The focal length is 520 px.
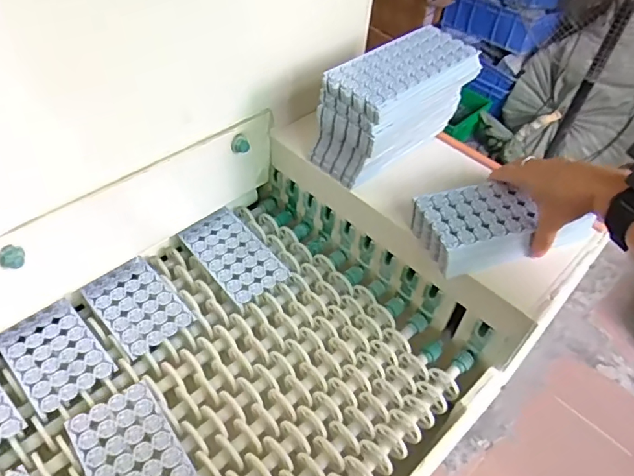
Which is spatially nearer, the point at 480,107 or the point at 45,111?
the point at 45,111

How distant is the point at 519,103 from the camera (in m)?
2.251

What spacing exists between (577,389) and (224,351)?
4.627ft

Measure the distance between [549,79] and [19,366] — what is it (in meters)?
2.253

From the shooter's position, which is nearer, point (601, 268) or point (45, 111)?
point (45, 111)

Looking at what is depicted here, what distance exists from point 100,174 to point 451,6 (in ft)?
7.777

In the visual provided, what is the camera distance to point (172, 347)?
23.17 inches

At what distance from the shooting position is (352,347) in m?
0.625

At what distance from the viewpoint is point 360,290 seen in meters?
0.675

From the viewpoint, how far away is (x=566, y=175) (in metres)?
0.542

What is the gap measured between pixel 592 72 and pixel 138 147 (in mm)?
1445

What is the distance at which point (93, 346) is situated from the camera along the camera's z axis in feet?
1.870

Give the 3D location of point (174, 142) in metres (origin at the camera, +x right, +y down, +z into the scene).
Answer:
(-0.166, -0.110, 0.600)

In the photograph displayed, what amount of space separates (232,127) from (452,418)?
1.413 feet

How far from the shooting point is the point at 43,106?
1.768 ft

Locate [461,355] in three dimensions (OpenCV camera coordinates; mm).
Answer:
(173, 141, 621)

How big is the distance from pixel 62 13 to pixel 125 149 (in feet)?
0.481

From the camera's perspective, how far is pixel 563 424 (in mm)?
1573

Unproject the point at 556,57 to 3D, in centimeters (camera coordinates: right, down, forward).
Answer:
(97.4, -73.4, 209.9)

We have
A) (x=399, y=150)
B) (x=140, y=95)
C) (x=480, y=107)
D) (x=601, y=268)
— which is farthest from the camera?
(x=480, y=107)

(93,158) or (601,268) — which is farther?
(601,268)

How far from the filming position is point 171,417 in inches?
20.79

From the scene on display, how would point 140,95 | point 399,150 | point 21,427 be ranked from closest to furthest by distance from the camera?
1. point 21,427
2. point 140,95
3. point 399,150
